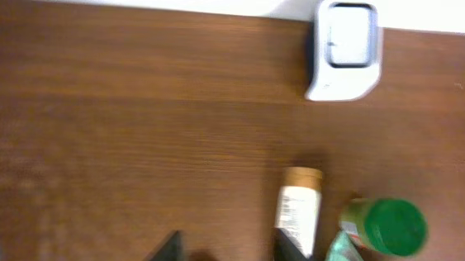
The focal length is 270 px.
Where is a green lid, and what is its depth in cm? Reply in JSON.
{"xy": [396, 223], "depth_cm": 30.9}
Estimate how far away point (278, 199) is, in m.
0.386
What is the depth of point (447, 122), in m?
0.446
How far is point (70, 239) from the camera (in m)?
0.343
